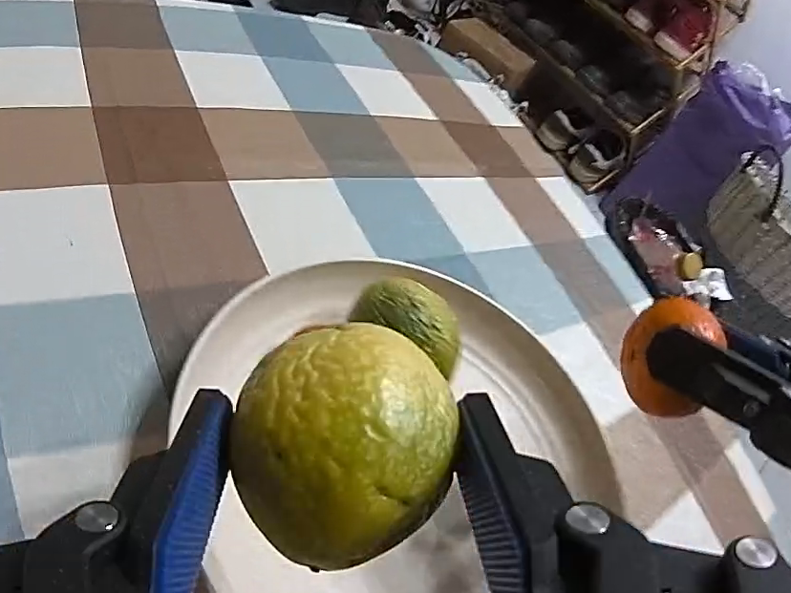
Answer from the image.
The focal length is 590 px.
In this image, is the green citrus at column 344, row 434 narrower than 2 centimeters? No
